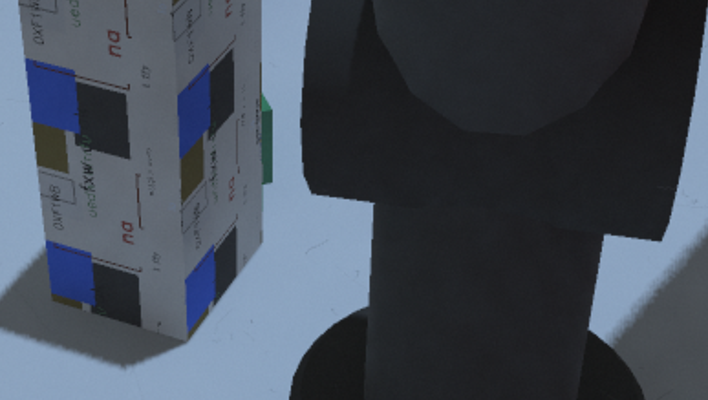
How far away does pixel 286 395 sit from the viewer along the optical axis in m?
0.624

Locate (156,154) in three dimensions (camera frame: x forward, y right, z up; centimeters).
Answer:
(59.7, -7.5, 1.7)

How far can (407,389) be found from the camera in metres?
0.536

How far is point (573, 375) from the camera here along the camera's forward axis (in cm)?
54.4

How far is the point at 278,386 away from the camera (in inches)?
24.73

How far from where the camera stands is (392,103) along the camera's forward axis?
45.1 cm

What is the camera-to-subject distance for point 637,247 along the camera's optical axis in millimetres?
711

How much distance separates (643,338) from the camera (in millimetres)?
660

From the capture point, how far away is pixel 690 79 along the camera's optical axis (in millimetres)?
436

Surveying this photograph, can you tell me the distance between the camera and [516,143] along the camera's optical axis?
45.0cm
